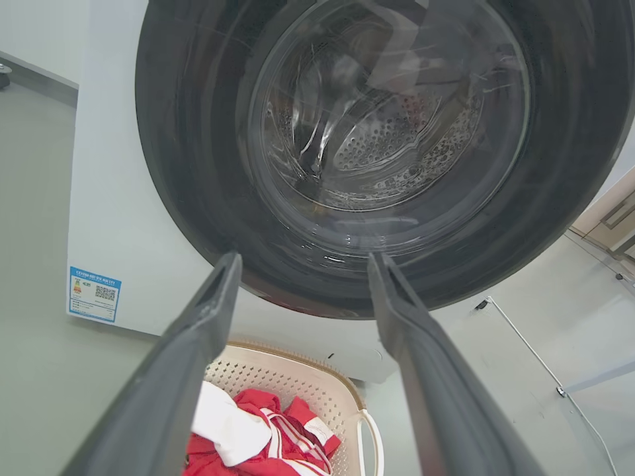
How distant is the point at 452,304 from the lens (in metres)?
0.51

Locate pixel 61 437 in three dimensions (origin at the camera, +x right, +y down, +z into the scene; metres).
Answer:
(-0.347, 0.272, 0.395)

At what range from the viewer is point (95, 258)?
1.376 feet

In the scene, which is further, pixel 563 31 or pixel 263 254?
pixel 263 254

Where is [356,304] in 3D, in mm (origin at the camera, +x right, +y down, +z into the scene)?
(55, 93, 453)

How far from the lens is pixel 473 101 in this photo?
1.131 feet

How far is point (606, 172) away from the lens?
13.82 inches

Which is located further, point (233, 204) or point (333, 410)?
point (333, 410)

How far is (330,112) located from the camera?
35.7 centimetres

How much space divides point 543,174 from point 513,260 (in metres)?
0.12

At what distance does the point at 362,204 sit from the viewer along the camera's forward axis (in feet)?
1.41

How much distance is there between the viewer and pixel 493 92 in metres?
0.33

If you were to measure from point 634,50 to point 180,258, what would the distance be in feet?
1.67

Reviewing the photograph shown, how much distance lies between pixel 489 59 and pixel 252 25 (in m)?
0.22

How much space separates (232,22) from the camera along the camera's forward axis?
0.856 feet

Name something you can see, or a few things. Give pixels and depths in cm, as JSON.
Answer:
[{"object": "basket", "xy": [302, 387], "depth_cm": 51.8}]

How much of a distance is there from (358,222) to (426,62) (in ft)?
0.64
